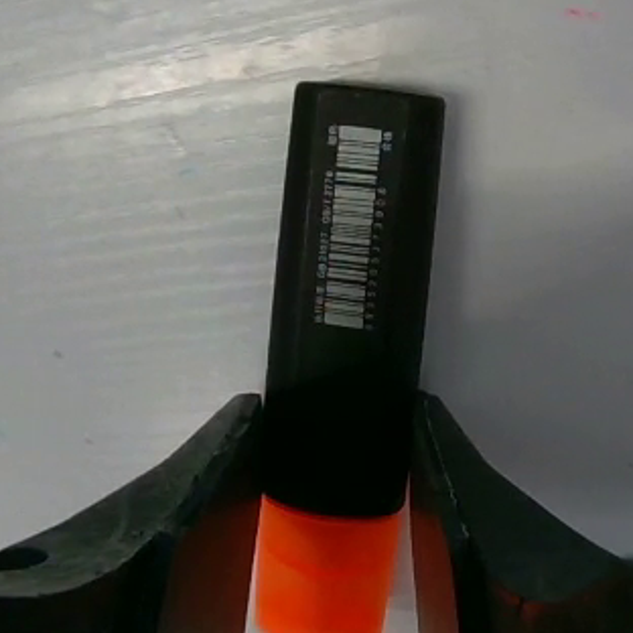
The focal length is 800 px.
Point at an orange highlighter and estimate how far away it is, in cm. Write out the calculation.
Pixel: (360, 199)
Opposite edges: (268, 361), (419, 377)
Size in pixels = sqrt((419 - 268)^2 + (377 - 361)^2) = 152 px
Real size ≈ 2.6 cm
Distance = focal length * real size / size in pixels = 800 * 2.6 / 152 = 13.7 cm
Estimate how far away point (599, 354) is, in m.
0.139
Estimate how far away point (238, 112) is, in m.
0.138
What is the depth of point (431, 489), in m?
0.097
